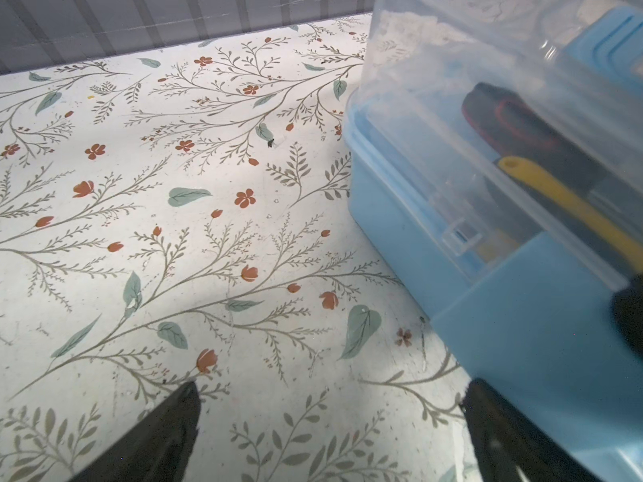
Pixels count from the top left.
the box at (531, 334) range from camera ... 3.1 in
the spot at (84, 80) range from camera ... 11.4 in
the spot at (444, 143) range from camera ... 4.1 in
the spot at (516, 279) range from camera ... 3.0 in
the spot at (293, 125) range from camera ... 10.0 in
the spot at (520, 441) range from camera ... 2.6 in
